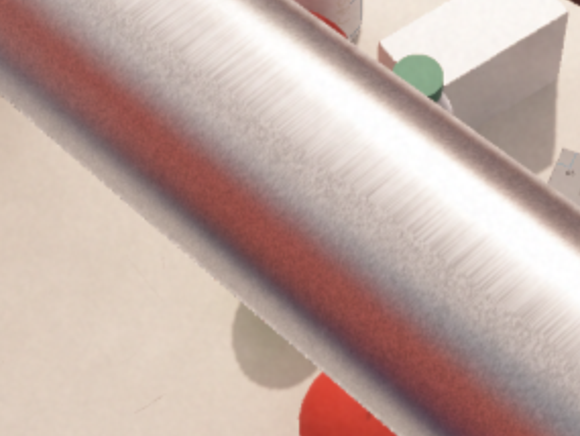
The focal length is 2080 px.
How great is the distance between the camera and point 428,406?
0.561 m

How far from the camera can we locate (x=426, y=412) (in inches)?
22.19

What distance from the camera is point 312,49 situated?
62.6 cm

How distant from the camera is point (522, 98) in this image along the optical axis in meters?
1.347

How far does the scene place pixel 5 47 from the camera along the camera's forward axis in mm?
674
